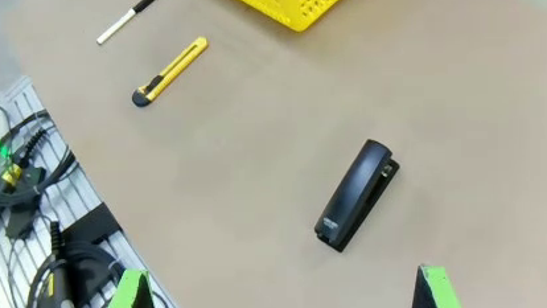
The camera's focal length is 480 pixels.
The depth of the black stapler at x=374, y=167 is 48.2 centimeters.
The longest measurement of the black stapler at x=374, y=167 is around 11.5 centimeters.
